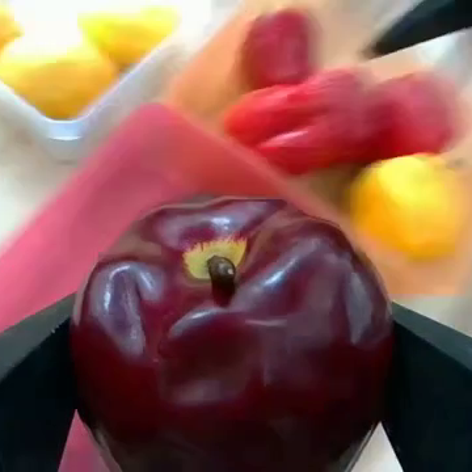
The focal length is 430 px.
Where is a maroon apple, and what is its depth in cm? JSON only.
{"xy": [232, 321], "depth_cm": 7.0}
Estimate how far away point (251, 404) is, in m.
0.068
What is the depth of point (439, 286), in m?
0.313
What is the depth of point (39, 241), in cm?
31.3
